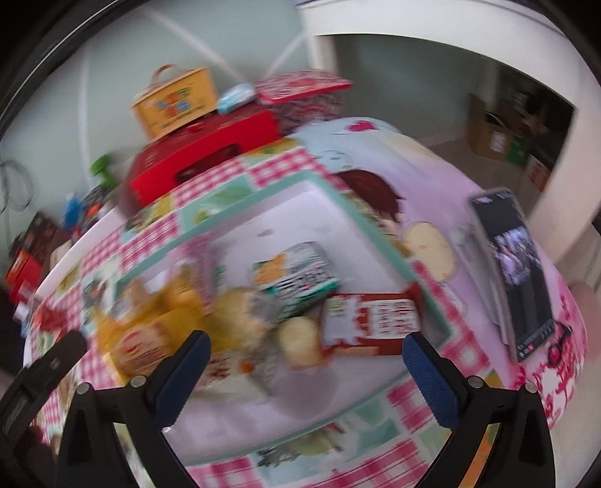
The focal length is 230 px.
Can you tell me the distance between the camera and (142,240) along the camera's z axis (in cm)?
29.4

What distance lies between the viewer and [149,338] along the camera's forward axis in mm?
110

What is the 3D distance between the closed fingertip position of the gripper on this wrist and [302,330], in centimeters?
2.2

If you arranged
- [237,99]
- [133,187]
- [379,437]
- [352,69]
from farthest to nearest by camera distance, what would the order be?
1. [352,69]
2. [237,99]
3. [133,187]
4. [379,437]

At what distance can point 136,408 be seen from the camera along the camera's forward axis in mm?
47

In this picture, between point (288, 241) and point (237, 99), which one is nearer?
point (288, 241)

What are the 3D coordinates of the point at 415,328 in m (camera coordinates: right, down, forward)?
(0.075, 0.044, 0.141)

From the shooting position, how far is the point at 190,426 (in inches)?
6.04

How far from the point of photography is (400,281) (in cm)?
18.3

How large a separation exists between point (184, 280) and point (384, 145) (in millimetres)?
333

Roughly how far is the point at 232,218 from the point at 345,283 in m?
0.15

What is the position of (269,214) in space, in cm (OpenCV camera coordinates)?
(-4.2, -6.0, 27.0)

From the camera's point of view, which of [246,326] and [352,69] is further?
[352,69]

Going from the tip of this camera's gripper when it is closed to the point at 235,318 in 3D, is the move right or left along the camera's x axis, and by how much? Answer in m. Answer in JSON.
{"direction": "left", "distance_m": 0.050}

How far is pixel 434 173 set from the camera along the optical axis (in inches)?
10.35

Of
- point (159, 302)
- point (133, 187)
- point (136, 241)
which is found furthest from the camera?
point (133, 187)

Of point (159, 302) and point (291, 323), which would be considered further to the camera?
point (159, 302)

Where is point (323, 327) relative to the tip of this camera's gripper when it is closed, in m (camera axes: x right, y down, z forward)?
(0.012, 0.008, 0.029)

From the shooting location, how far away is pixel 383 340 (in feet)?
0.46

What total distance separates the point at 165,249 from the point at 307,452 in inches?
10.28

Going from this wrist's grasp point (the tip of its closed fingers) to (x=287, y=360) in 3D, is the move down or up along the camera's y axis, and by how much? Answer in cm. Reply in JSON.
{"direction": "down", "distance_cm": 4.1}

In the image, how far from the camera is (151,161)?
0.39m

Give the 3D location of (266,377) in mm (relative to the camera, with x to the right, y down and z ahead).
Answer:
(-31, 91, 170)

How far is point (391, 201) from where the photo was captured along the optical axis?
24.2 centimetres

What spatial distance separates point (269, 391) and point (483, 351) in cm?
18.5

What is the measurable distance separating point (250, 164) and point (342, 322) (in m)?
0.28

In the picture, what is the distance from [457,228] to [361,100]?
75.6cm
